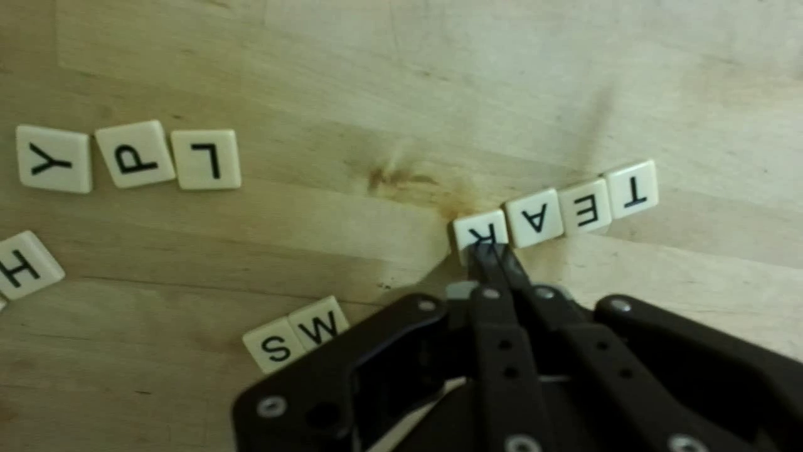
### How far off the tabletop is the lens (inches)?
approx. 6.1 inches

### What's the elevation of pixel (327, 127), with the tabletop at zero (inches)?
approx. 0.0 inches

